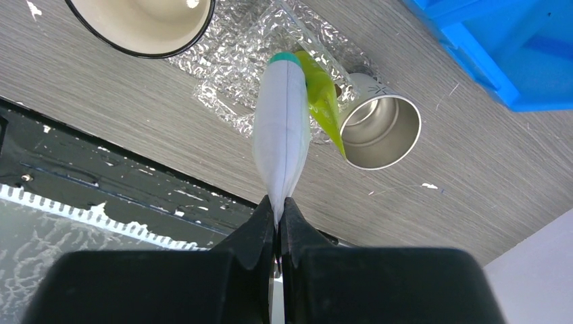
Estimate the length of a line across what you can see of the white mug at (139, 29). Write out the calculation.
True span: about 7.2 cm
Endpoints: (87, 29), (206, 29)
Span in the image = 206 - 87 = 119 px
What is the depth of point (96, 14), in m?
0.179
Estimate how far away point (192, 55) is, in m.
0.288
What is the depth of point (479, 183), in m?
0.441
